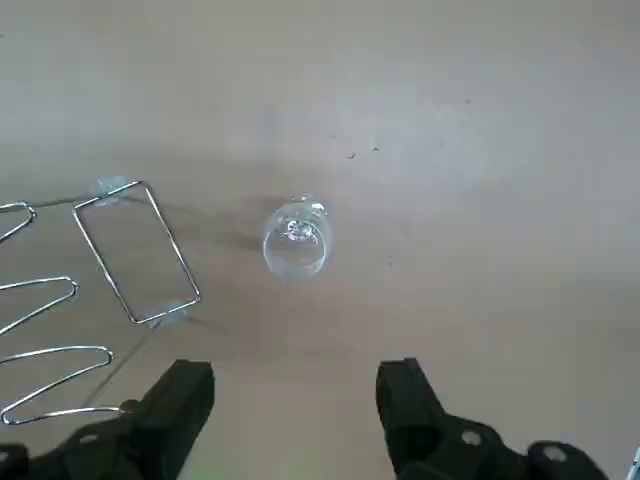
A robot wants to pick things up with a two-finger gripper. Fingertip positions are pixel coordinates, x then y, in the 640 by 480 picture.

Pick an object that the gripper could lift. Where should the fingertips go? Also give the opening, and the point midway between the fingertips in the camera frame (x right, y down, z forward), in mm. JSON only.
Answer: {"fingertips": [[263, 231], [331, 245]], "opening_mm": 90, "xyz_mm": [-33, -7, 503]}

